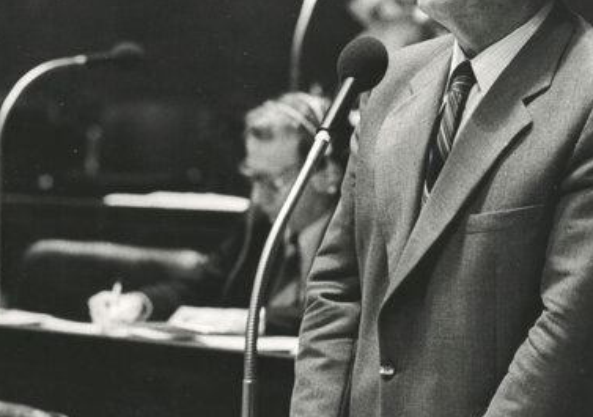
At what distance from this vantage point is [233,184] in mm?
15905

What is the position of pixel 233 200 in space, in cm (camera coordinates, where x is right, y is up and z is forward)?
(-22, 3, 1185)

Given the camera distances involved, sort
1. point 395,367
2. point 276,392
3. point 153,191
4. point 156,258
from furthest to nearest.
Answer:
point 153,191 → point 156,258 → point 276,392 → point 395,367

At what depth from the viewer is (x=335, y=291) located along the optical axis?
4.07m

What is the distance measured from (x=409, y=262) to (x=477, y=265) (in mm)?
104

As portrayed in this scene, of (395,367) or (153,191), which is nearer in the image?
(395,367)

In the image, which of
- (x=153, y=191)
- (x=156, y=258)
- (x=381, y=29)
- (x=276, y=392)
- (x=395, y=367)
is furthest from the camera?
(x=153, y=191)

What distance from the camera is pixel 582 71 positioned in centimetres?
362

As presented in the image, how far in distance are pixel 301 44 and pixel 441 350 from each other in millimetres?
11187

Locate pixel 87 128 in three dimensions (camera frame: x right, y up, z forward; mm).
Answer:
(-1140, 437, 18132)

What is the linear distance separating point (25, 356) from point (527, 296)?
147 inches

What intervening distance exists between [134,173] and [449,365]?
1399 cm

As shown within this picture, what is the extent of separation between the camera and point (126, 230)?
11.5 m

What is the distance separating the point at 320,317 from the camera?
13.3 feet

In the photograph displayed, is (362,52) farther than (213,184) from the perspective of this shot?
No

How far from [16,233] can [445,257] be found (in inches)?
347

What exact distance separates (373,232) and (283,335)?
13.3 feet

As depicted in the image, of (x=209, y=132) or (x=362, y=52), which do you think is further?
(x=209, y=132)

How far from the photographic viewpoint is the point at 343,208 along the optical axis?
4.09 meters

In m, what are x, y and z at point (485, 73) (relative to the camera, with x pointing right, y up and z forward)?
(0.22, 0.16, 3.82)

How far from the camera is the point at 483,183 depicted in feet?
12.1

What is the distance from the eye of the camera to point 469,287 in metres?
3.65

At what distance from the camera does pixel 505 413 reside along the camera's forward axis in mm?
3488
